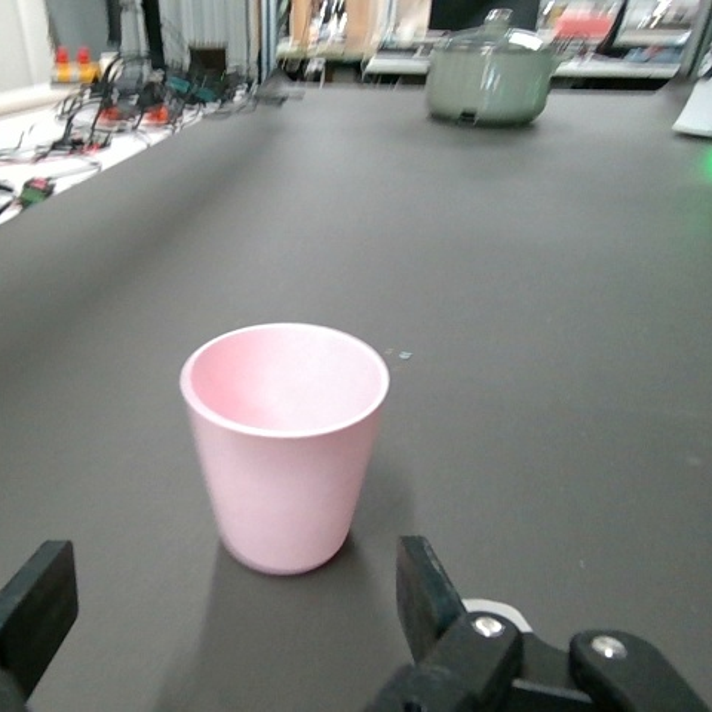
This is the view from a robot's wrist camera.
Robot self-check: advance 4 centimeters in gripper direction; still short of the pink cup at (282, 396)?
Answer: Yep
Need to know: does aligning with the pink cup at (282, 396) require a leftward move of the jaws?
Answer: Nope
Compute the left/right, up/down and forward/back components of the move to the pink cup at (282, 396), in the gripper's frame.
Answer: 1.3 centimeters right, 3.9 centimeters up, 9.1 centimeters forward
